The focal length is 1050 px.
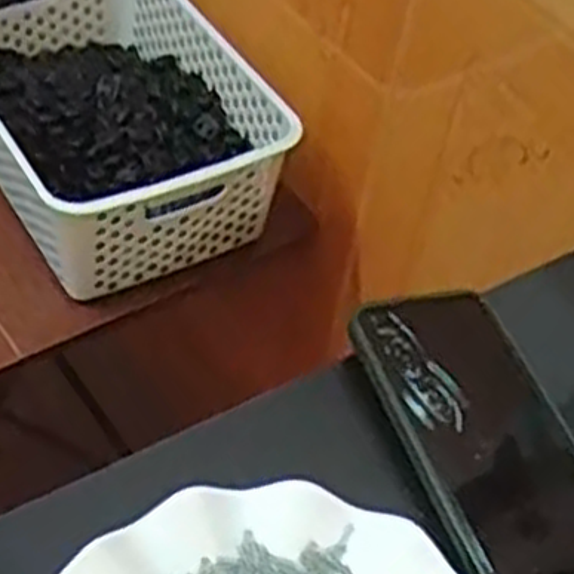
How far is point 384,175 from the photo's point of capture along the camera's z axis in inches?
32.20

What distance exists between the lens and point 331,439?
463 millimetres

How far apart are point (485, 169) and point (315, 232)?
0.212 meters

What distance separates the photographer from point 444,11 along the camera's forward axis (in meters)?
0.722

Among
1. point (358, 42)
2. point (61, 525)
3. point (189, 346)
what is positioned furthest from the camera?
point (189, 346)

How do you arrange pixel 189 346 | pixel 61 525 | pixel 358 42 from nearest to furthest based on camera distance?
1. pixel 61 525
2. pixel 358 42
3. pixel 189 346

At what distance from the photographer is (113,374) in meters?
0.936

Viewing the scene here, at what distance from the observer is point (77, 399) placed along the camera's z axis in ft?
3.155

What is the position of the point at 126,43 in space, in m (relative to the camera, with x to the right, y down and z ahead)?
(-0.154, -0.231, 1.025)

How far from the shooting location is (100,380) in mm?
934

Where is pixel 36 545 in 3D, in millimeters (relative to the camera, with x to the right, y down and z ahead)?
(-105, 108, 424)

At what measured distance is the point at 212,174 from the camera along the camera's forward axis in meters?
0.778

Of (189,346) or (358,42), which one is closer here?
(358,42)

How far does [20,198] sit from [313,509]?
489 millimetres

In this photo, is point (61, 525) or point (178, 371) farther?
point (178, 371)

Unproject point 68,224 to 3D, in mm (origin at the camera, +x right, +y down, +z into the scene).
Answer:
(-156, -45, 746)

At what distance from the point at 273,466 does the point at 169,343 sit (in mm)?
497

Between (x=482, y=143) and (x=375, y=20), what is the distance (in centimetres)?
12.3

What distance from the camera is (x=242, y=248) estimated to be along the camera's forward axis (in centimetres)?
88.9

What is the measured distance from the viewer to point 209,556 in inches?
16.50

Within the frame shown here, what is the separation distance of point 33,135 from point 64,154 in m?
0.028

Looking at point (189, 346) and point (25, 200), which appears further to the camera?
point (189, 346)

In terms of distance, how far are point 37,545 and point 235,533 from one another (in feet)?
0.274
